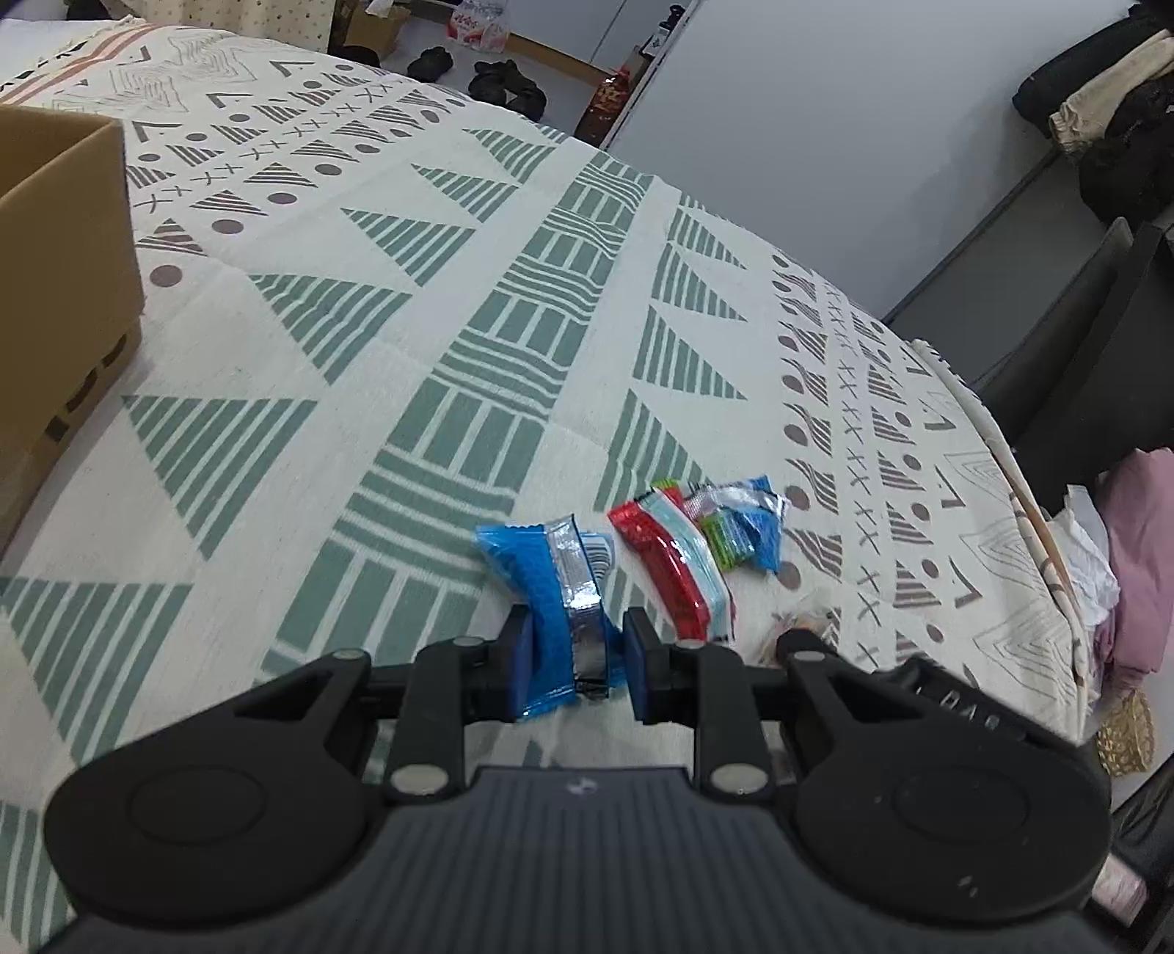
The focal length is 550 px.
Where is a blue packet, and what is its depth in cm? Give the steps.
Location: (544, 561)
Edges: (540, 525), (584, 694)
Apparent span = √((584 − 540)² + (694 − 525)²) = 175 px
Actual span ≈ 4.8 cm
Distance = focal length × actual span ÷ apparent span = 550 × 4.8 ÷ 175 = 15.1 cm
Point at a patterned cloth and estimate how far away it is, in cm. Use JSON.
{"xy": [422, 316], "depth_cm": 22.9}
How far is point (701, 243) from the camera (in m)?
0.38
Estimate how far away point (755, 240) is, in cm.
43.6
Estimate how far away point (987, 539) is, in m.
0.33
